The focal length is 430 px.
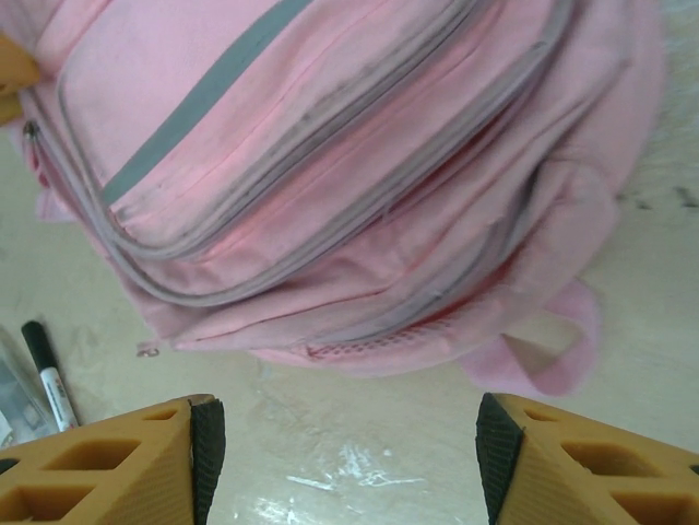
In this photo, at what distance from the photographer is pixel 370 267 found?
0.166 m

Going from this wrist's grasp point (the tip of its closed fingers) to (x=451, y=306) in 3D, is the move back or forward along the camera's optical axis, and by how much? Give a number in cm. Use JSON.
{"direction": "forward", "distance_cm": 6.7}

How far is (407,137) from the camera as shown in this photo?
0.519ft

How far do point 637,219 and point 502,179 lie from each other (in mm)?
84

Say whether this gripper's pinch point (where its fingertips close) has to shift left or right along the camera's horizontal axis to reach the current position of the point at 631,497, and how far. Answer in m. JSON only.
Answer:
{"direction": "right", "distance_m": 0.038}

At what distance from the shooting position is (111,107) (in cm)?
21.3

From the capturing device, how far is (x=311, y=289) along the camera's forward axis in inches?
6.86

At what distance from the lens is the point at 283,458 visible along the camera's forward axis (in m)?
0.232

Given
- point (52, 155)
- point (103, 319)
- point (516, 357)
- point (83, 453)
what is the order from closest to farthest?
point (83, 453) < point (516, 357) < point (52, 155) < point (103, 319)

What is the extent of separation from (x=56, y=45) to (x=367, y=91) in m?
0.188

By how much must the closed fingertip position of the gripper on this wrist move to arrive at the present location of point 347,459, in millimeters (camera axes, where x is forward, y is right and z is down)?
(125, 0, 68)

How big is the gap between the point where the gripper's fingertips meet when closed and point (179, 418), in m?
0.035

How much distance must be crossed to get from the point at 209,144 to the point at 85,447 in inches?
5.64

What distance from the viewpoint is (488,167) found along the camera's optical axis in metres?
0.153

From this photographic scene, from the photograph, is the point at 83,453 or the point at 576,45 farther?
the point at 576,45

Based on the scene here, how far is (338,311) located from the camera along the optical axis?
0.169 metres

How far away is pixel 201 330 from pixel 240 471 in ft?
0.318

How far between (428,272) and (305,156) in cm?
6.6

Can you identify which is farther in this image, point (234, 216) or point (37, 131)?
point (37, 131)

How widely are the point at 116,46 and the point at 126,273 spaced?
115 mm

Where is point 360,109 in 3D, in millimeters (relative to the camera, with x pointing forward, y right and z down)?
(162, 5, -57)

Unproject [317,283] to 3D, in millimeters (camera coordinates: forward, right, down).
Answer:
(174, -12, 10)

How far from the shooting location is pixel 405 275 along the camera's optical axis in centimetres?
15.9

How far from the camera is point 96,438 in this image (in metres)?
0.071

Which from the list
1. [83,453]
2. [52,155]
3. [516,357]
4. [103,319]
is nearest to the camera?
[83,453]

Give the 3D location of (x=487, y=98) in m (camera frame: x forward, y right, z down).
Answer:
(0.156, 0.051, -0.058)

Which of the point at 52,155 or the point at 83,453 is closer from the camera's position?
the point at 83,453
